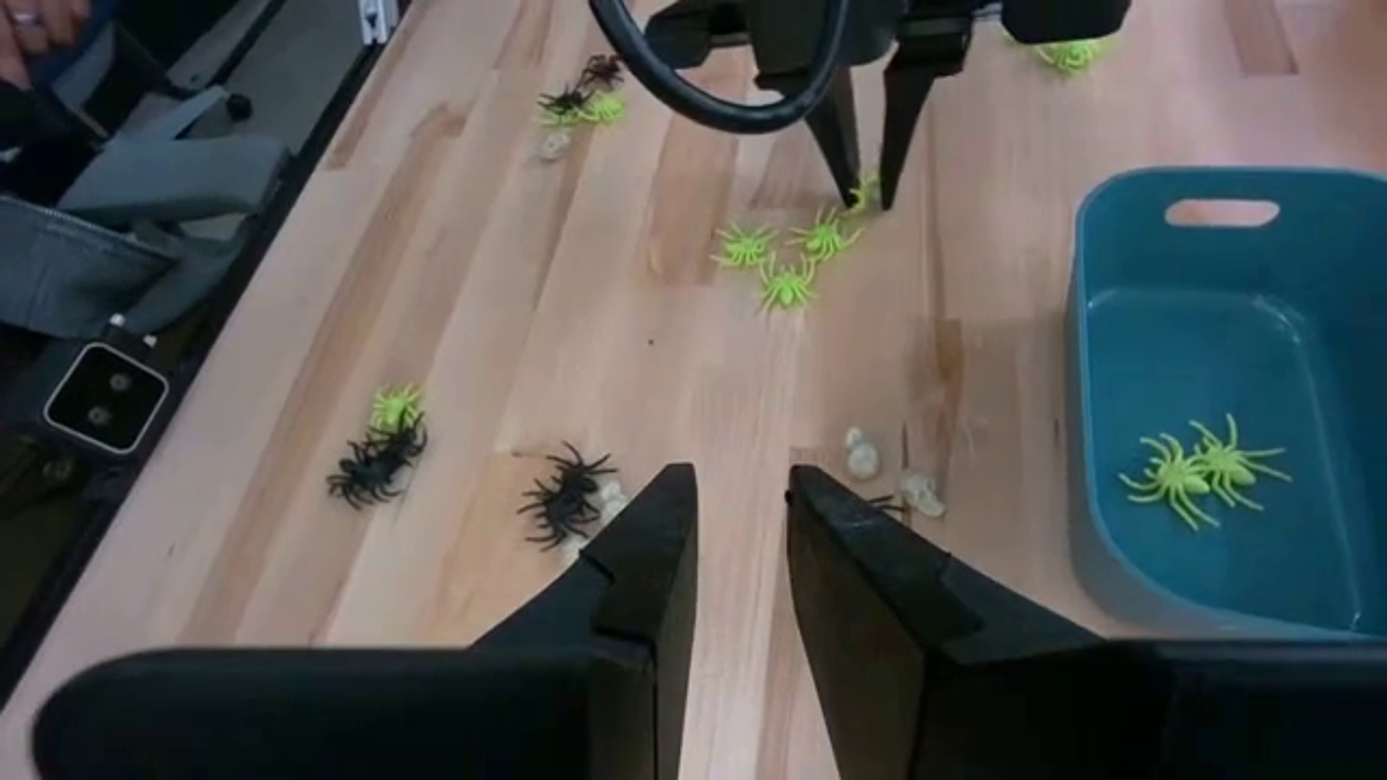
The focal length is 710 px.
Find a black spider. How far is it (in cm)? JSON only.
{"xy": [363, 479], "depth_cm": 31.3}
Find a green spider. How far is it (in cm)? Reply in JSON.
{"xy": [1177, 479], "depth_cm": 24.0}
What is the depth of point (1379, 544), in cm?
21.5
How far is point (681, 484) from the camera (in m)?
0.099
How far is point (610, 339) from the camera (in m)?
0.329
